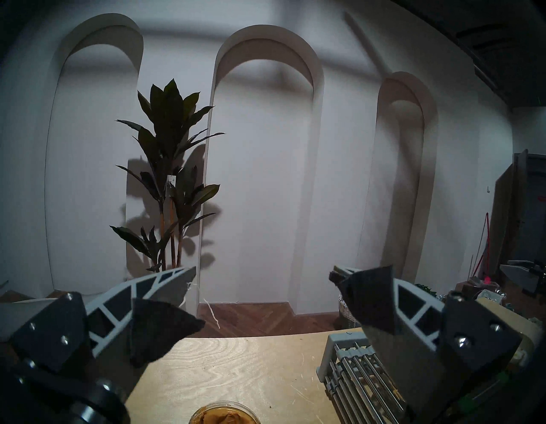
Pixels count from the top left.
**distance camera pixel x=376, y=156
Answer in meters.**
1.86 m

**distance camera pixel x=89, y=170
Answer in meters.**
1.34 m

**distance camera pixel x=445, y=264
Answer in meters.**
2.03 m

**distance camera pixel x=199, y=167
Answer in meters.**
1.35 m

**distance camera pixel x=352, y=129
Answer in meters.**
1.56 m

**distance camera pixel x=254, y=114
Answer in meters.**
1.57 m

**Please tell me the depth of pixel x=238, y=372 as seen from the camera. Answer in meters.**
0.31 m

